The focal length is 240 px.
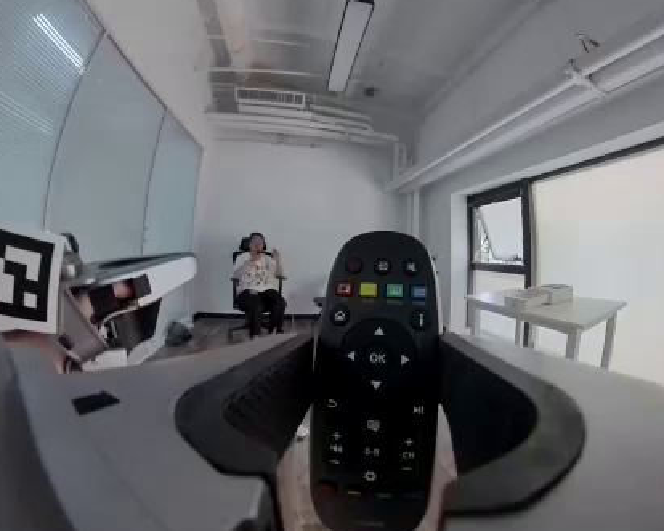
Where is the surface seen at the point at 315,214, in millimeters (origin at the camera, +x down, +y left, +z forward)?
(-742, 257, 3508)

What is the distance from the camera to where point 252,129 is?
3.002 m

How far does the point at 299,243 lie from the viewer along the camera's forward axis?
3515 mm

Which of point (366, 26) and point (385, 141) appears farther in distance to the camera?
point (385, 141)

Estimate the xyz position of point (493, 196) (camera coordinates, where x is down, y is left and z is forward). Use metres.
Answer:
(-0.718, -1.771, 2.215)

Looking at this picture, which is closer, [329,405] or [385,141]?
[329,405]

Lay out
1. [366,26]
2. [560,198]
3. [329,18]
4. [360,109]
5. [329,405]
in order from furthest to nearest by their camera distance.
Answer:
1. [360,109]
2. [329,18]
3. [560,198]
4. [366,26]
5. [329,405]

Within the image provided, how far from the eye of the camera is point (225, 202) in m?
3.344

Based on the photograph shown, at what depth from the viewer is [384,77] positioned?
2.422 m

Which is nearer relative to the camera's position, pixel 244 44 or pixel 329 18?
pixel 329 18

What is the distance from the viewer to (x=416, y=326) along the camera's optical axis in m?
0.104

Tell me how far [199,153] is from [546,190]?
4015mm

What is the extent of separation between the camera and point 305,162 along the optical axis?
3424mm

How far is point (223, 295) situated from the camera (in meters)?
3.439

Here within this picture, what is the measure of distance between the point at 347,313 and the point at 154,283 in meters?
0.187

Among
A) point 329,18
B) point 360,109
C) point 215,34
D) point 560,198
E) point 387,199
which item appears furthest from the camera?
point 387,199

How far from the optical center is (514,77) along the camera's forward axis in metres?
1.277

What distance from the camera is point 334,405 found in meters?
0.107

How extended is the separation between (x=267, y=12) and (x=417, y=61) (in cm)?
176.1

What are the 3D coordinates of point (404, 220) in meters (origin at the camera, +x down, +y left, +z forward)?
(-0.698, -1.151, 3.661)

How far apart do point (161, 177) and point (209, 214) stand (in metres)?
1.184

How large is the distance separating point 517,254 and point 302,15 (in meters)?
3.497

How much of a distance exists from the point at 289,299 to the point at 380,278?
3528 millimetres
